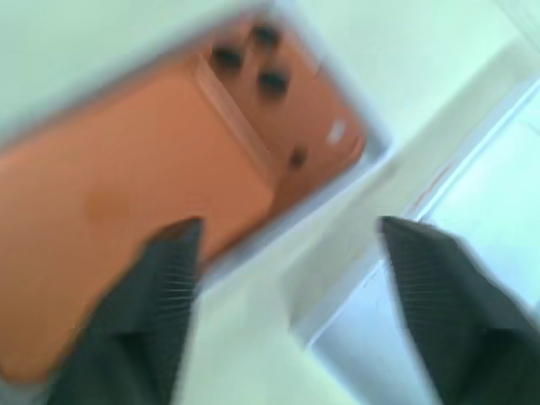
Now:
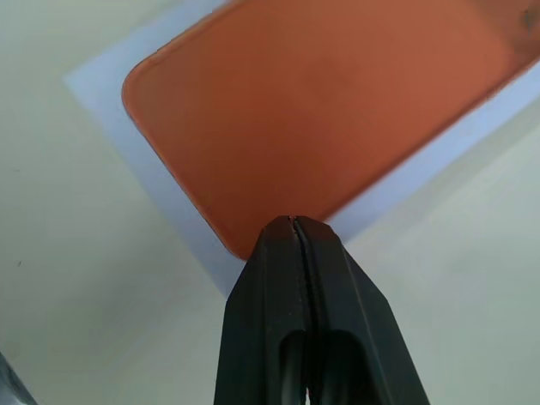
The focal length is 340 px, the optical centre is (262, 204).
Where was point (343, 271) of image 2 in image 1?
on the gripper
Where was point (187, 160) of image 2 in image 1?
out of view
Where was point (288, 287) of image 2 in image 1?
on the gripper
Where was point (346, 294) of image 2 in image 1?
on the gripper
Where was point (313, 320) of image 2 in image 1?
on the gripper
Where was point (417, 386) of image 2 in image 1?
on the gripper
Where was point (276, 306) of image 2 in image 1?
on the gripper
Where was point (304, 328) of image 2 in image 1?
on the gripper
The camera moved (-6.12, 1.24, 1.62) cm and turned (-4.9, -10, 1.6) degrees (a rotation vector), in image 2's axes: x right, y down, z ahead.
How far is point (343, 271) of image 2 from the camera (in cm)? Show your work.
Same point in image 1: it moves with the camera, so can't triangulate
Depth ≈ 6.7 cm
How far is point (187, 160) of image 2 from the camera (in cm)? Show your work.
Same point in image 1: out of view, so can't triangulate
Depth ≈ 10.2 cm
